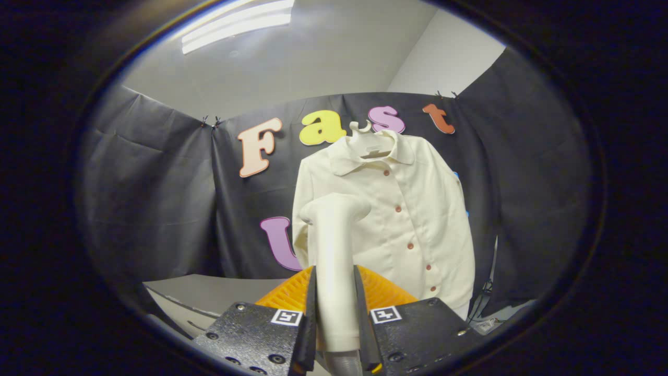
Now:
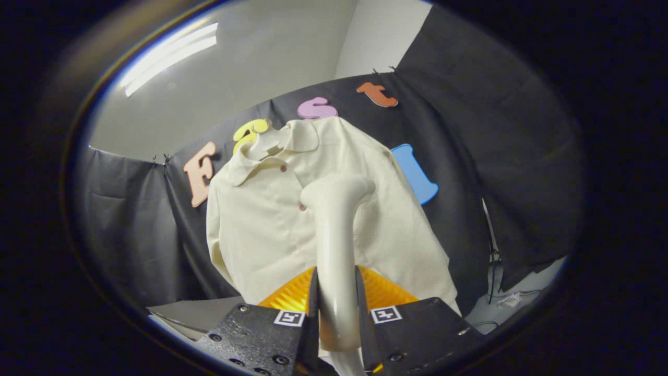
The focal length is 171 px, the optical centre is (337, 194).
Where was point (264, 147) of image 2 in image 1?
[364, 147]
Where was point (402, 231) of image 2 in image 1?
[456, 242]
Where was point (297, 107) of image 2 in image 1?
[369, 110]
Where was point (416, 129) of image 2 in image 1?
[463, 160]
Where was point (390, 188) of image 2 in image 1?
[456, 210]
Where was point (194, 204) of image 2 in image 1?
[242, 174]
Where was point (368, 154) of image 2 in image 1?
[446, 180]
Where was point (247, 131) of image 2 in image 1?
[318, 119]
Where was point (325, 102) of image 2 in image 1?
[395, 113]
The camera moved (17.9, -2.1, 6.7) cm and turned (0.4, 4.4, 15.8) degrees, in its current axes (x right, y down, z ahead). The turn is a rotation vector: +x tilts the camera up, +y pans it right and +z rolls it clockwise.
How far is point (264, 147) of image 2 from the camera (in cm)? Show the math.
Same point in image 1: (364, 147)
Lens distortion: too large to triangulate
Depth by eye ≈ 37.2 cm
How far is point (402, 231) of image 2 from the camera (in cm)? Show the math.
Same point in image 1: (456, 242)
Lens distortion: too large to triangulate
Depth by eye ≈ 29.4 cm
